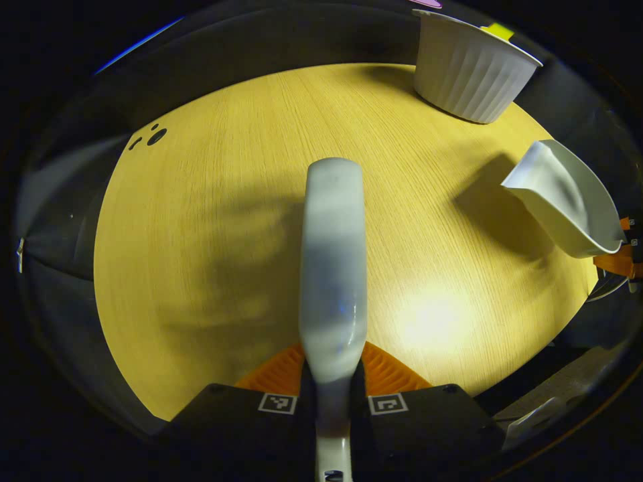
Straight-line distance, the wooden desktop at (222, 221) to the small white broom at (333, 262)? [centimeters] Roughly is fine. roughly 15 centimeters
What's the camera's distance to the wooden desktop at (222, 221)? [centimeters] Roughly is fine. Approximately 21 centimeters.
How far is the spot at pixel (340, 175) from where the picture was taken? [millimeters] The camera is 126 millimeters from the spot at pixel (340, 175).
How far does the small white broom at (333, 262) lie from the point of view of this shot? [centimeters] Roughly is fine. It's 11 centimeters away.
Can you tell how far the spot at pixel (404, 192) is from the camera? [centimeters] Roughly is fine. Depth: 21 centimeters.
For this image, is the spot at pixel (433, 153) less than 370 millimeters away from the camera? Yep.
